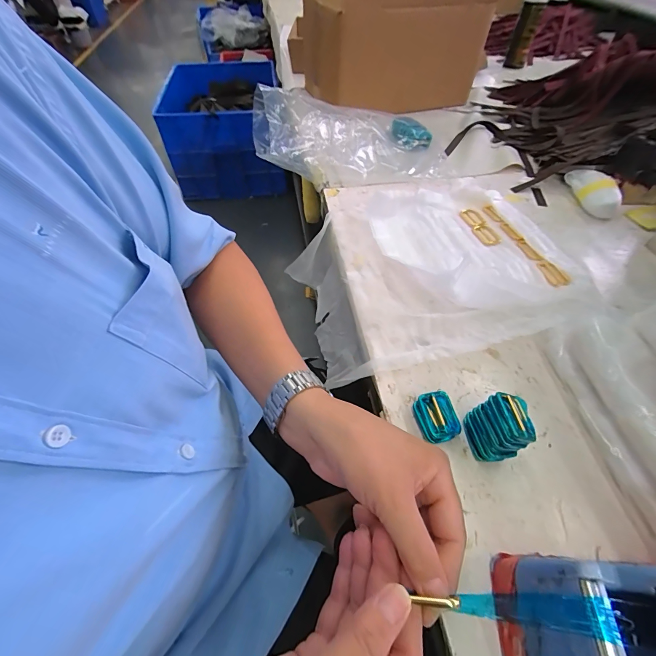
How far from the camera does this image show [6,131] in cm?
15.1

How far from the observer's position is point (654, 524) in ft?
0.87

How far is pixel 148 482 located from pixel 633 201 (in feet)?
2.64

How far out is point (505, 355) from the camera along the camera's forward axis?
38.2 centimetres

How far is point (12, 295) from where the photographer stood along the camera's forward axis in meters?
0.15

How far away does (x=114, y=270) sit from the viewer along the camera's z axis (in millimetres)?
191

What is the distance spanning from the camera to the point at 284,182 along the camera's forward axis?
1933 millimetres

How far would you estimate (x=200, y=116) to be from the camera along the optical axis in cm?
164.2

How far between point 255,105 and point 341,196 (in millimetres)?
266

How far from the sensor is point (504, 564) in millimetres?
251

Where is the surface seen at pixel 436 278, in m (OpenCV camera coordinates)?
(0.128, -0.059, 0.389)

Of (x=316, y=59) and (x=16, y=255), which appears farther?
(x=316, y=59)

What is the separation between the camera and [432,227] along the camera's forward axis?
522 millimetres

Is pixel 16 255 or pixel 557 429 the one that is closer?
pixel 16 255

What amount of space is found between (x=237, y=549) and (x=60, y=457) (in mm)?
226

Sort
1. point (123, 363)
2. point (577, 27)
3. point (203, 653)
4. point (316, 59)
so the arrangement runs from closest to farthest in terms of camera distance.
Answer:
point (123, 363) < point (203, 653) < point (316, 59) < point (577, 27)

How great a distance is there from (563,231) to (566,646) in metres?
0.55

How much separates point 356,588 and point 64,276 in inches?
10.47

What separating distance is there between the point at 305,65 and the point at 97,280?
3.348 feet

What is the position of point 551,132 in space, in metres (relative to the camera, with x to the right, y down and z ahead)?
(0.462, -0.403, 0.677)

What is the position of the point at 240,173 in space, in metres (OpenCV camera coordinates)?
(-0.488, -0.860, 1.823)

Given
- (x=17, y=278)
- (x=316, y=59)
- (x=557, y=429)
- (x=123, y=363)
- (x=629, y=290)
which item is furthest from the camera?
(x=316, y=59)

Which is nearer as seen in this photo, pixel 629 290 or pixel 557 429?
pixel 557 429
